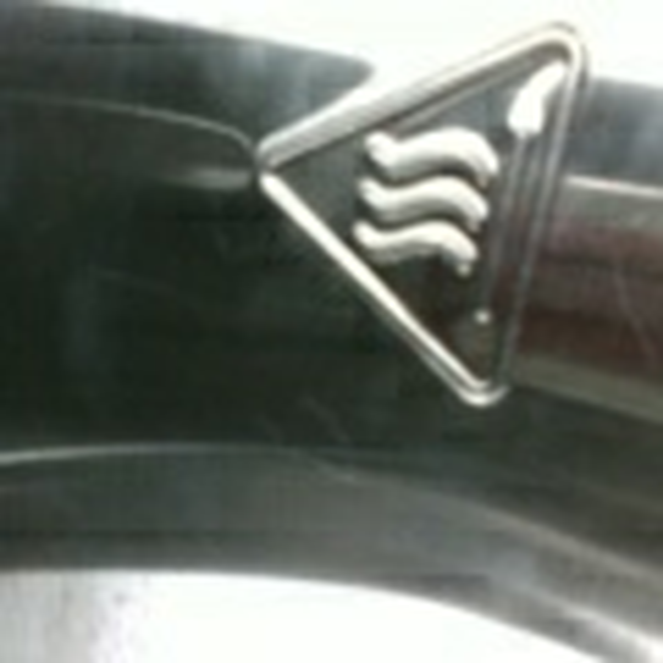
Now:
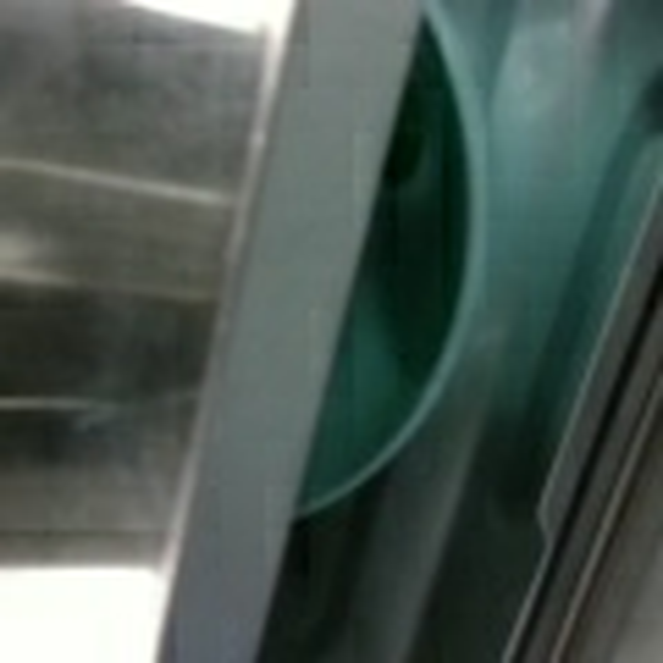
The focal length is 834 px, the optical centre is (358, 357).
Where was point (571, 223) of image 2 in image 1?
out of view
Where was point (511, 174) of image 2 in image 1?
out of view
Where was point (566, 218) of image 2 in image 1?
out of view
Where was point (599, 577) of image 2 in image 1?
out of view
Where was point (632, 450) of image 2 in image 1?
out of view
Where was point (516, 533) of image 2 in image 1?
out of view
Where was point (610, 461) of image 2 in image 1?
out of view
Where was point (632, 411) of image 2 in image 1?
out of view
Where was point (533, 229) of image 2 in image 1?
out of view
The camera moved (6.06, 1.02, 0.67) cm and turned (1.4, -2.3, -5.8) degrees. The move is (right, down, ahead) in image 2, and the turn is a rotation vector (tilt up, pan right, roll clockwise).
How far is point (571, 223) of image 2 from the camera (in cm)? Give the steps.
In image 1: out of view, so can't triangulate
Estimated depth ≈ 17.4 cm
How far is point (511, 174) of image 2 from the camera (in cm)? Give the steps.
In image 1: out of view, so can't triangulate
Estimated depth ≈ 17.8 cm
